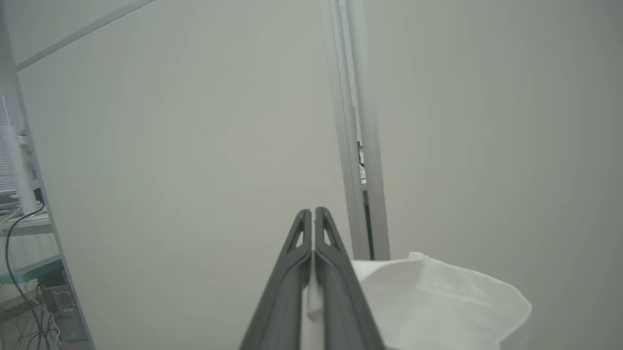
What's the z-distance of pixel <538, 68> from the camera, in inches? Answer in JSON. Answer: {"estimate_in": 13.8}
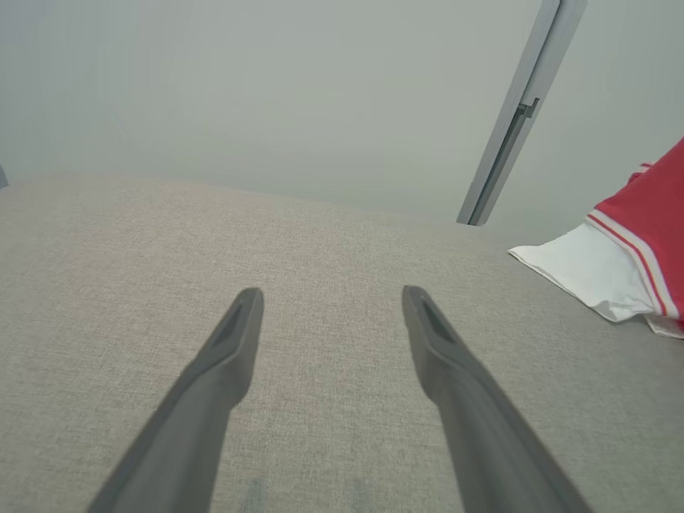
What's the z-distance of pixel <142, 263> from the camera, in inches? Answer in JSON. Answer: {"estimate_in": 10.4}
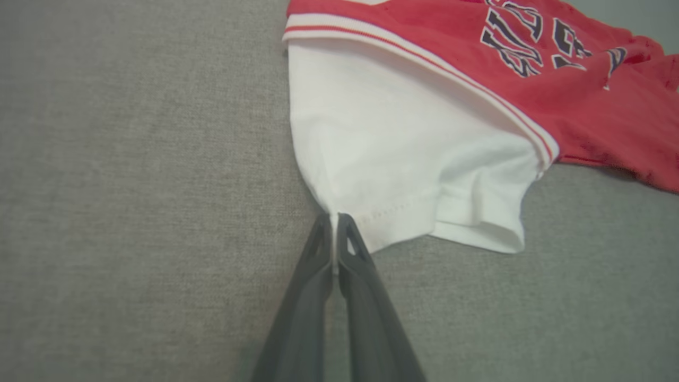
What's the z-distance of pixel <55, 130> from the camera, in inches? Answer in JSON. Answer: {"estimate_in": 3.8}
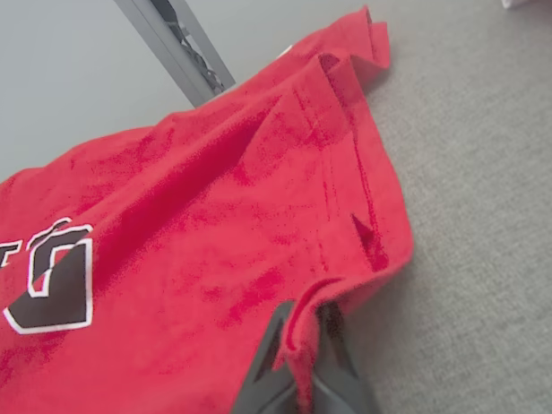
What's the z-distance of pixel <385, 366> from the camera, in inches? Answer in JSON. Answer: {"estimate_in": 4.8}
